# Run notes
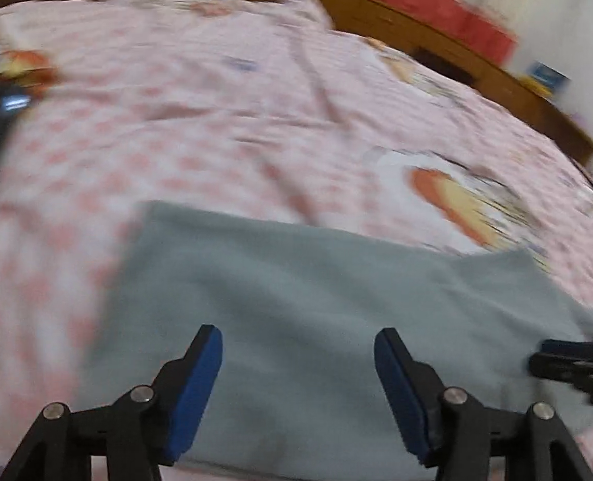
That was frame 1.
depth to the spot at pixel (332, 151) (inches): 15.2
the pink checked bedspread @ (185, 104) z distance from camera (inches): 13.0
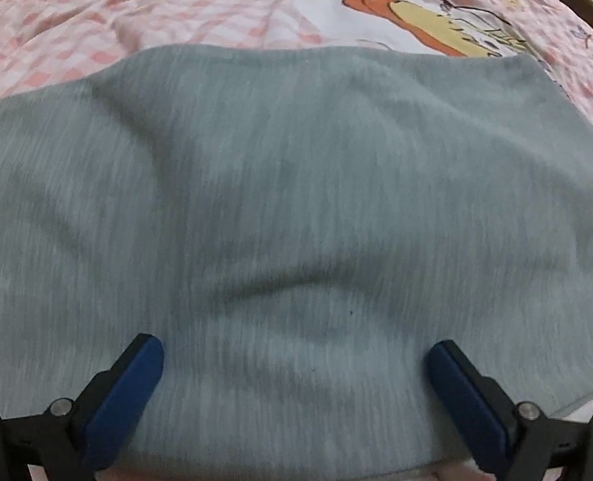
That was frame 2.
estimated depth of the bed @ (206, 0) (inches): 8.9
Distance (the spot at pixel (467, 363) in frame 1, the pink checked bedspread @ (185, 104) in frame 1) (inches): 15.1
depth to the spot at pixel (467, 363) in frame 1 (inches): 8.0
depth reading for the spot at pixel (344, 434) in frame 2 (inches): 3.3
